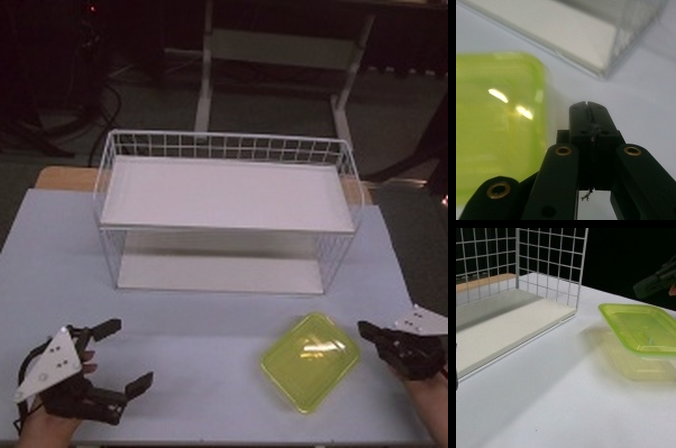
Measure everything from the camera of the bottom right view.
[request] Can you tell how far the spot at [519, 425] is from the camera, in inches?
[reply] about 9.2 in
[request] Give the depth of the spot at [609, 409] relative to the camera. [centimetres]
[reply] about 27.0 cm
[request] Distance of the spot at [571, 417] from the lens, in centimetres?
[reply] about 25.2 cm
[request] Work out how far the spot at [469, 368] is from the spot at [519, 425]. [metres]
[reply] about 0.099 m
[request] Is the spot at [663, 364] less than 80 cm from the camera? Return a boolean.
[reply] true
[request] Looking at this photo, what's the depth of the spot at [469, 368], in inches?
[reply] about 11.2 in
